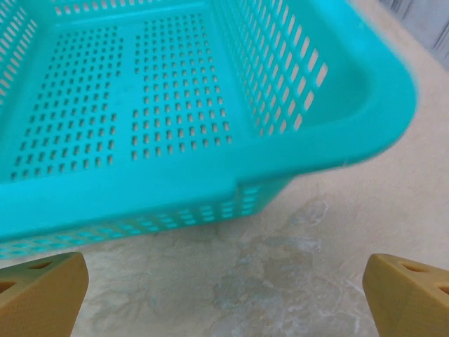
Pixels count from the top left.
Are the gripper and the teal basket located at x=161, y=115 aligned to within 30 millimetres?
nope
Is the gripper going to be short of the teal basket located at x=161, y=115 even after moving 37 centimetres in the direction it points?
nope
